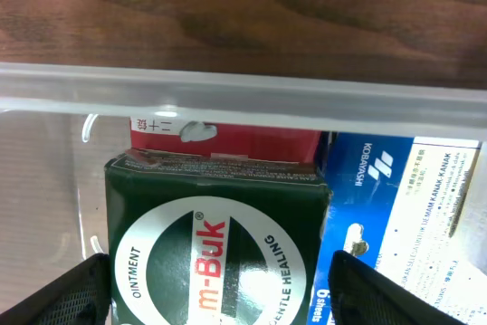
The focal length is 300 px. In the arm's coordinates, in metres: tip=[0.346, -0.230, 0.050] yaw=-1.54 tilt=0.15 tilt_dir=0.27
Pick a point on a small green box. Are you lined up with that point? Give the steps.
Small green box: pixel (214, 222)
Where the gripper would land: (210, 267)
Offset right in the picture: about 0.002 m
Offset up in the picture: about 0.022 m
Picture right, in the arm's axes = (cos(yaw), sin(yaw)) = (cos(-1.54), sin(-1.54)) = (0.031, -1.000)
Picture up, in the arm's axes = (-sin(yaw), cos(yaw)) = (1.000, 0.031)
Move = offset right * picture right + offset up * picture up = 0.002 * (0.031, -1.000) + 0.022 * (1.000, 0.031) = (0.022, -0.001) m
New position = tip + move = (0.346, -0.230) + (0.022, -0.001) = (0.368, -0.231) m
Length of the move = sqrt(0.022^2 + (-0.001)^2) = 0.022 m
Lined up (within 0.02 m)? 0.022 >= 0.02, so no
